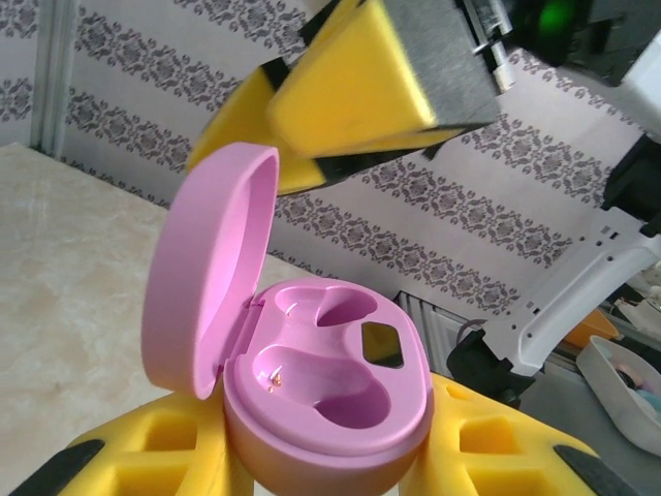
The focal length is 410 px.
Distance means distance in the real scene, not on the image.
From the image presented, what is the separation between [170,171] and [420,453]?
30.52 inches

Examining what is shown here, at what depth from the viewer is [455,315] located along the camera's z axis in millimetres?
823

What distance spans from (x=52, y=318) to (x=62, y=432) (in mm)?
139

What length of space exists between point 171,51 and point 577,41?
63.9 centimetres

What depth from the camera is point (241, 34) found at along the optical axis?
64.2cm

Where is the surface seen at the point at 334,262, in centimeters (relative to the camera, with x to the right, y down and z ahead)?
(2.1, 2.3, 80.3)

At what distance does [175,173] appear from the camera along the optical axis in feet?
2.488

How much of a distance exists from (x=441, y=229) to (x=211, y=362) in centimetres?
71.9

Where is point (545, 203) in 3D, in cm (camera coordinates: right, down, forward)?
(38.9, -8.5, 70.7)

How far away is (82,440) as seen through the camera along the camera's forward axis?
6.2 cm

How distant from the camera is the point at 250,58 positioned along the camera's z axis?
0.656 m

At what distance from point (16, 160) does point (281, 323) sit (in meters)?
0.754

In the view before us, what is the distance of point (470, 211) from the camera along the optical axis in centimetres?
72.8

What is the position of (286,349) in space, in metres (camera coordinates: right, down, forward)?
(-0.007, 0.019, 0.079)

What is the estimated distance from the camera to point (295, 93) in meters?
0.100

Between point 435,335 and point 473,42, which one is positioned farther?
point 435,335

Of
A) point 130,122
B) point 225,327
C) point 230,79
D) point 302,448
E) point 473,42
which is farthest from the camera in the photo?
point 130,122

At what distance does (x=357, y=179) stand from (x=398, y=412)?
2.219 ft

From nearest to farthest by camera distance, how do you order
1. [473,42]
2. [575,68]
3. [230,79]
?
[473,42], [575,68], [230,79]

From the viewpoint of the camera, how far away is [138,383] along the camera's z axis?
0.414 meters

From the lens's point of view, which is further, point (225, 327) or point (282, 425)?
point (225, 327)

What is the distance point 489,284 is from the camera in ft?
2.585

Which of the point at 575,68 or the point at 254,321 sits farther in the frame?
the point at 575,68
